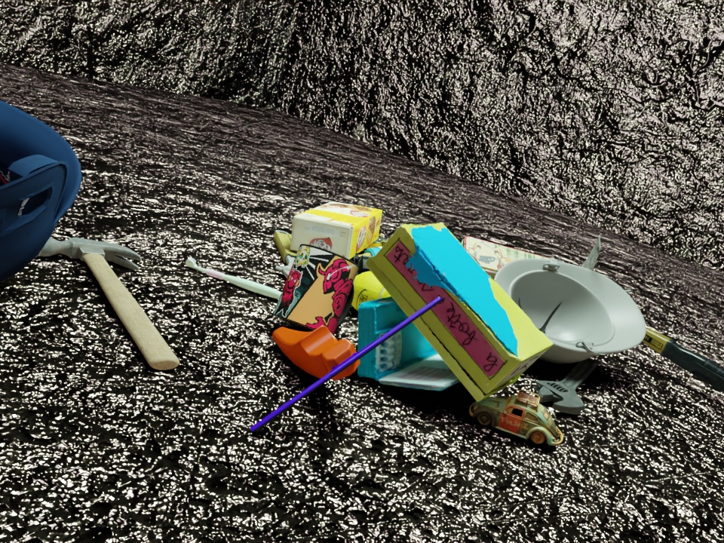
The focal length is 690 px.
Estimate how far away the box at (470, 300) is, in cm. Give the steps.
Opposite edges: (393, 233), (518, 377)
Physical size parallel to the image plane ≈ 23.5 cm
Size in pixels = √((518 - 393)² + (377 - 233)²) = 191 px
Depth = focal length × physical size / size in pixels = 690 × 23.5 / 191 = 84.9 cm
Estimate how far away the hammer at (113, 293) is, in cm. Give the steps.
Opposite edges: (50, 238), (178, 365)
Physical size parallel to the image plane ≈ 21.5 cm
Size in pixels = √((178 - 50)² + (365 - 238)²) = 180 px
Depth = focal length × physical size / size in pixels = 690 × 21.5 / 180 = 82.4 cm
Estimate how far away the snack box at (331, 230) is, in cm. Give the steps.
Opposite edges: (292, 222), (379, 236)
Physical size parallel to the image plane ≈ 16.2 cm
Size in pixels = √((379 - 292)² + (236 - 222)²) = 88 px
Depth = focal length × physical size / size in pixels = 690 × 16.2 / 88 = 127.0 cm
